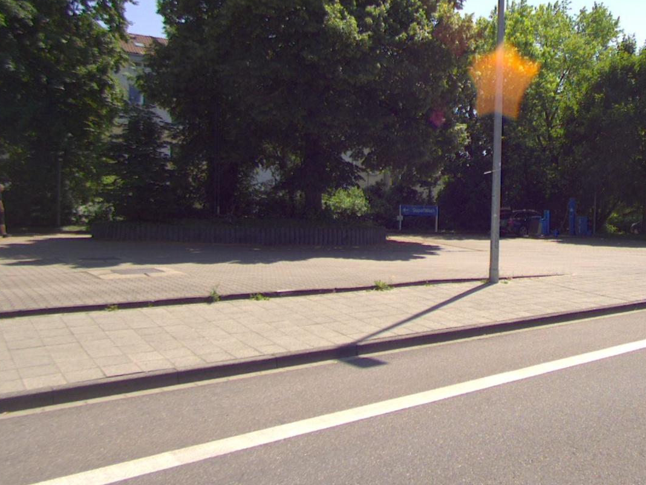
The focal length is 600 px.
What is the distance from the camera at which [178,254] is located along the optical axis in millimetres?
17367

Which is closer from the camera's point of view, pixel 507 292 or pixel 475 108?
pixel 507 292

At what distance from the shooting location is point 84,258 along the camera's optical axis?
15.6 meters

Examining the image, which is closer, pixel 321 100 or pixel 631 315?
pixel 631 315

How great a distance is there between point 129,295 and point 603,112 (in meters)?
26.5

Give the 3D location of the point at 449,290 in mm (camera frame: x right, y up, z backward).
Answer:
(2216, -805, -10326)

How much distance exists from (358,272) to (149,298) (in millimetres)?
4860

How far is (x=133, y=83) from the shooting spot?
27.1 metres

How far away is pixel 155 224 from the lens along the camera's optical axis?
22.6 meters

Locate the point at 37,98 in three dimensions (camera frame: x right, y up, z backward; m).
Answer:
(-12.03, 5.96, -27.43)

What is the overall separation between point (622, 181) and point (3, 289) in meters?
29.1

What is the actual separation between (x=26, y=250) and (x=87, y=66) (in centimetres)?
1229

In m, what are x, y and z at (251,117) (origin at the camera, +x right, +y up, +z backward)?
(-2.57, 4.42, -22.55)

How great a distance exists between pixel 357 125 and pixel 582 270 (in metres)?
9.79

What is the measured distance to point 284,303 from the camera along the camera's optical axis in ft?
28.8

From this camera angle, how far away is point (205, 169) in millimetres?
32738

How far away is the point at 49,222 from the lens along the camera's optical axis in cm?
2942

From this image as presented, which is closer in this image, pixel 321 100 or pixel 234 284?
pixel 234 284

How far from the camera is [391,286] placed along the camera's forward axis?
33.9 ft

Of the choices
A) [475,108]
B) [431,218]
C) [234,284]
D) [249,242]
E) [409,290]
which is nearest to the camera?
[409,290]

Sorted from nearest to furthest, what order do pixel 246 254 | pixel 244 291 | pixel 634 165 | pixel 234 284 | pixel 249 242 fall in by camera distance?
1. pixel 244 291
2. pixel 234 284
3. pixel 246 254
4. pixel 249 242
5. pixel 634 165

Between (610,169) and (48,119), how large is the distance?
88.2ft

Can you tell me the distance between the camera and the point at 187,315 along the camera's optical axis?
312 inches
